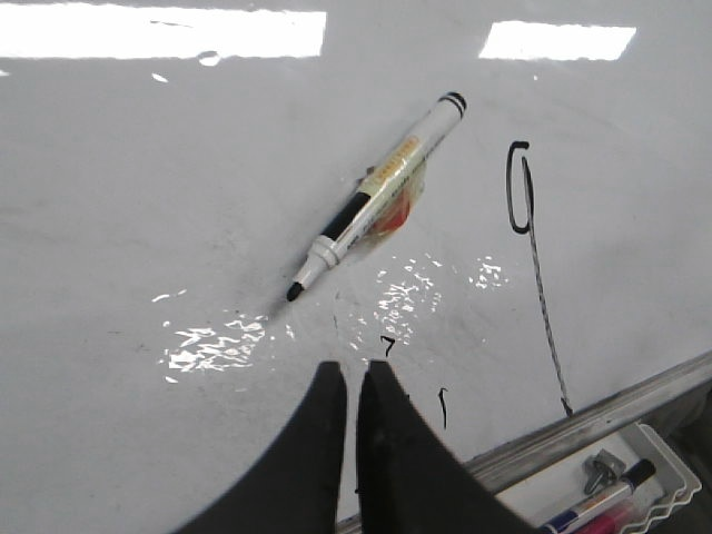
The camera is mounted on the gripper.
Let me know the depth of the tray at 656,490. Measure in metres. 0.513 m
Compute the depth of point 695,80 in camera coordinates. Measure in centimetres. 42.4 cm
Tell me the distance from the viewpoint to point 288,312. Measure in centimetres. 26.4 cm
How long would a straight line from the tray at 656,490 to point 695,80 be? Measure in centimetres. 36.5 cm
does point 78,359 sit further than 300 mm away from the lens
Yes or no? no
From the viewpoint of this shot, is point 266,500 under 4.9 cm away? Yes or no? no
